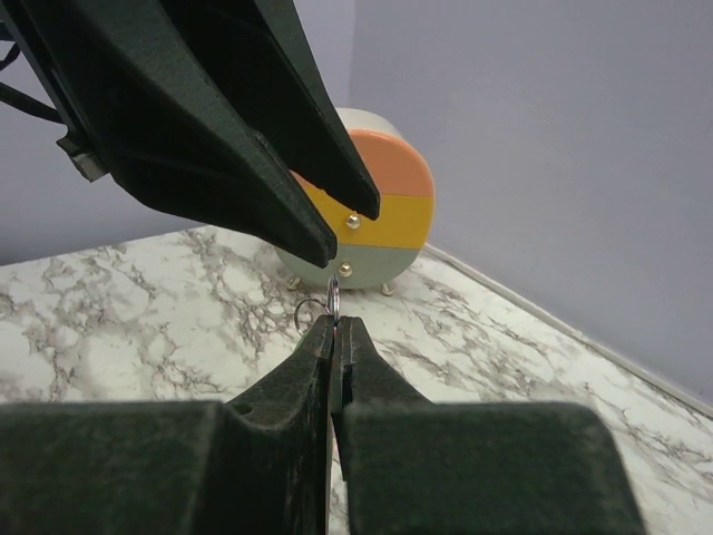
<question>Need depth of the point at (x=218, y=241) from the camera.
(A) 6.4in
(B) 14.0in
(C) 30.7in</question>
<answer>(C) 30.7in</answer>
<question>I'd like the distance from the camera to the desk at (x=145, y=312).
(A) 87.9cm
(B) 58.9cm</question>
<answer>(B) 58.9cm</answer>
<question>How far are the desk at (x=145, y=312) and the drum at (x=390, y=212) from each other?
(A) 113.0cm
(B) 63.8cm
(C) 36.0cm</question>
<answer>(C) 36.0cm</answer>
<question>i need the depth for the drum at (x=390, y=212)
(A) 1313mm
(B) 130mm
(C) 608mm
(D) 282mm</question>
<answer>(C) 608mm</answer>
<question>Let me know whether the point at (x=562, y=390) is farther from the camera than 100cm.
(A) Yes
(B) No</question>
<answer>(B) No</answer>
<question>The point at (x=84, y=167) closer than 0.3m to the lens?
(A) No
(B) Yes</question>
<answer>(B) Yes</answer>
